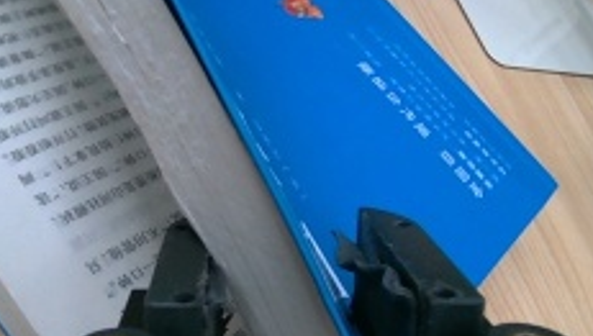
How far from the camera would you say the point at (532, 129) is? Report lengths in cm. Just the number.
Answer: 27.5
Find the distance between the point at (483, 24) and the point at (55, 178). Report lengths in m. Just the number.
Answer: 0.251
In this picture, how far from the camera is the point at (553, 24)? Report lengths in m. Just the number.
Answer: 0.343
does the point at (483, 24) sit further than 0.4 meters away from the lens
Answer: no
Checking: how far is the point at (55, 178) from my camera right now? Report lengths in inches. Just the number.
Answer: 4.6
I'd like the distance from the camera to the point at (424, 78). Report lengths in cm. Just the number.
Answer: 19.9
